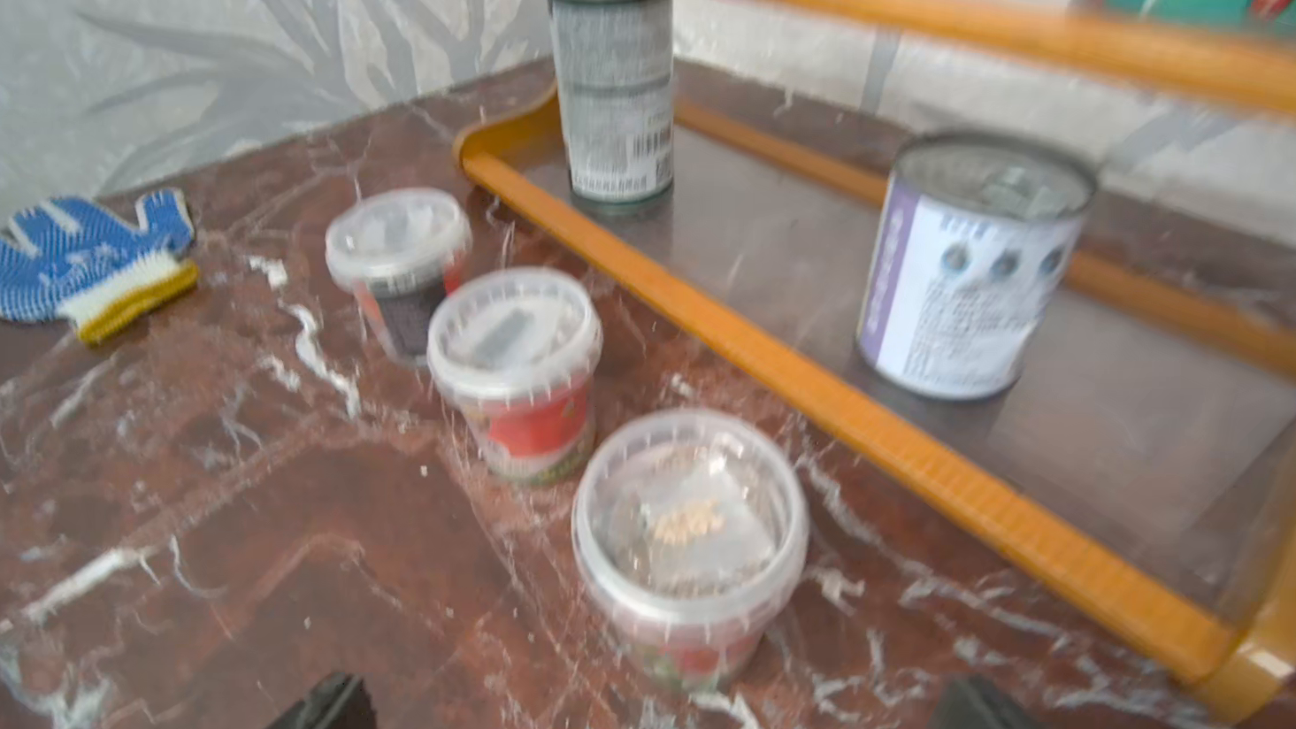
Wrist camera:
Input: Check whether the width of the white-lidded jar located at (691,499) is under 100 millimeters.
Output: Yes
Input: Which is closer: the silver labelled tin can located at (985,204), the glove located at (83,267)? Reply in plain English.
Output: That's the silver labelled tin can.
Input: How far away does the white-lidded jar located at (691,499) sit from the point where this was shot, in millimetres? Reply in plain English.
Output: Maybe 184 millimeters.
